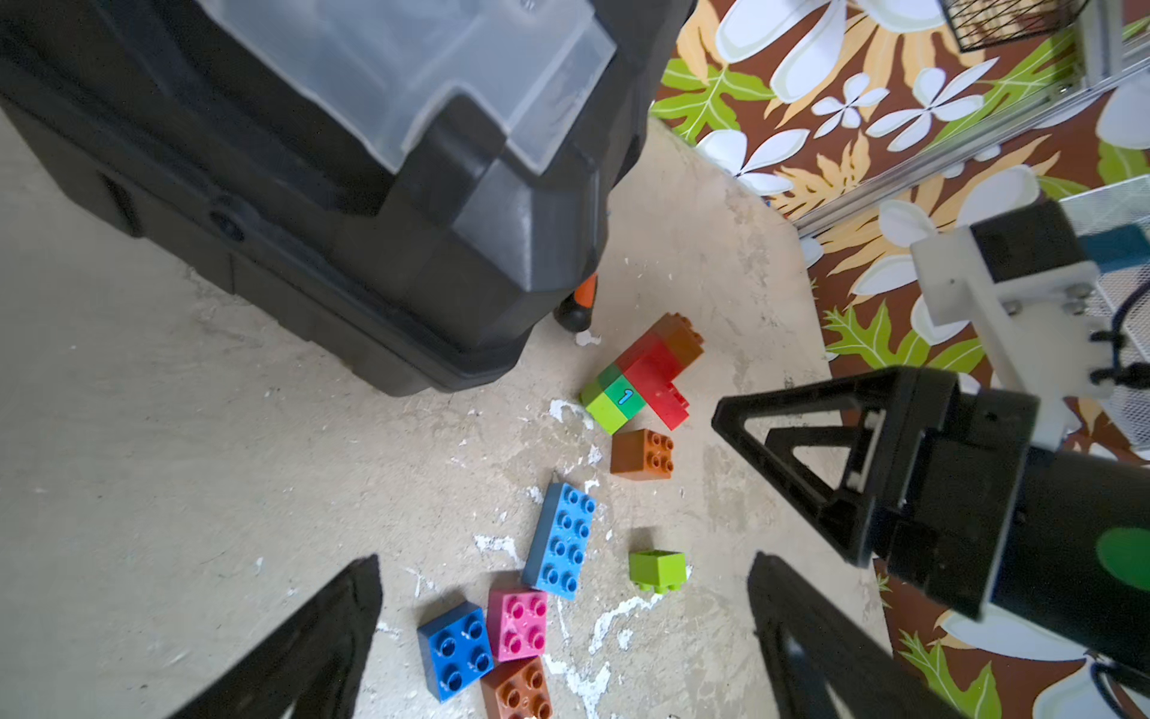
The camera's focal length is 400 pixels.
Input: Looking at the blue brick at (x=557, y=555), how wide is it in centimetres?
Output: That'd be about 3.7 cm.
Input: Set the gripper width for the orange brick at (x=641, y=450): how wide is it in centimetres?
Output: Around 4.8 cm, I'd say.
